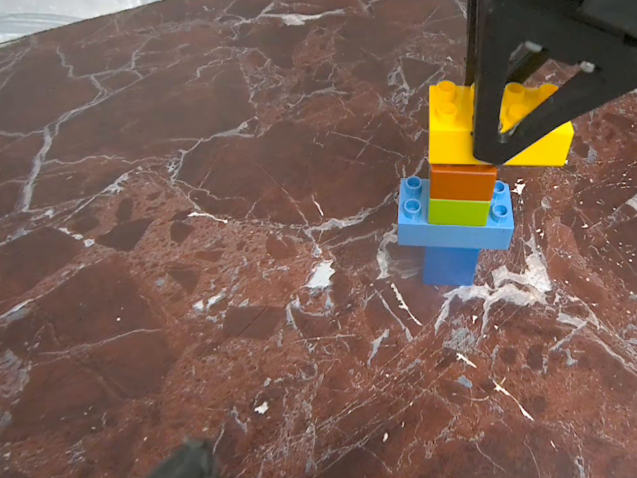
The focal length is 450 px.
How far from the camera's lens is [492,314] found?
0.261 m

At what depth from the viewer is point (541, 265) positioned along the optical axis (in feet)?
0.902

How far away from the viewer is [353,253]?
0.301 metres

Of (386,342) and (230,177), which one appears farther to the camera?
(230,177)

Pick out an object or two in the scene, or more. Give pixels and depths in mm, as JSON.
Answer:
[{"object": "orange brick", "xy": [463, 181], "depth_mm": 206}, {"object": "long yellow brick", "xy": [450, 130], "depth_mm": 189}, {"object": "long blue brick", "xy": [412, 232], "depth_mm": 242}, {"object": "small blue brick", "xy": [450, 268], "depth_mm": 266}]

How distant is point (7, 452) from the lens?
0.265 meters

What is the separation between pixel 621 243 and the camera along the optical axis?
0.274 meters

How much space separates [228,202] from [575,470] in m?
0.264

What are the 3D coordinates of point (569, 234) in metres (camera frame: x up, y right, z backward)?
(0.002, 0.174, -0.284)

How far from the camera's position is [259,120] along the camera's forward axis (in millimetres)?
388

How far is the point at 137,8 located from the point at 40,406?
0.377 m

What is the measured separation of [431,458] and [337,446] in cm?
4.7

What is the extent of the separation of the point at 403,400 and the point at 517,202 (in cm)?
15.7

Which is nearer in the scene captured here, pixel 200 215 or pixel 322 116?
pixel 200 215

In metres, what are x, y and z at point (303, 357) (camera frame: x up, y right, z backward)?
(-0.061, -0.006, -0.267)

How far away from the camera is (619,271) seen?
263 millimetres

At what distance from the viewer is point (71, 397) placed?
0.902 ft

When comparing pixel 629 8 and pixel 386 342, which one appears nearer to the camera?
pixel 629 8
